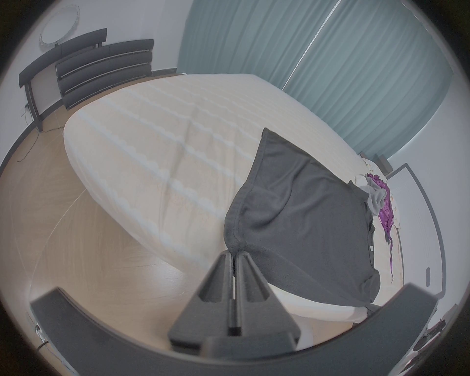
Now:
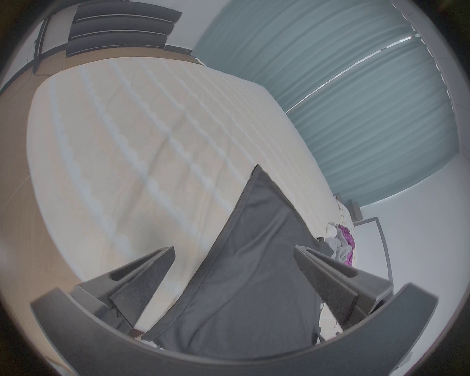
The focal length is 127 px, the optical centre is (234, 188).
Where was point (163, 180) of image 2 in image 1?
[196, 145]
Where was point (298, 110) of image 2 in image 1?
[292, 84]
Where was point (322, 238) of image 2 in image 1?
[351, 182]
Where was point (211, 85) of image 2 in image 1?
[207, 85]
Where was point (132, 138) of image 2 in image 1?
[166, 126]
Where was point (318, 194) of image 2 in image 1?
[337, 150]
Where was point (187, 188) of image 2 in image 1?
[214, 147]
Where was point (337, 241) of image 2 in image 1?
[370, 188]
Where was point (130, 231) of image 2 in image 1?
[180, 176]
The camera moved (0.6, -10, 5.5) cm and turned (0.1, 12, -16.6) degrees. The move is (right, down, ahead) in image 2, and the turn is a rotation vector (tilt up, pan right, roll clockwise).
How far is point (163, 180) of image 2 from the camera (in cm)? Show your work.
Same point in image 1: (196, 145)
Lens distortion: too large to triangulate
Depth ≈ 17.0 cm
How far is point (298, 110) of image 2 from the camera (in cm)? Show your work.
Same point in image 1: (292, 84)
Lens distortion: too large to triangulate
Depth ≈ 121.0 cm
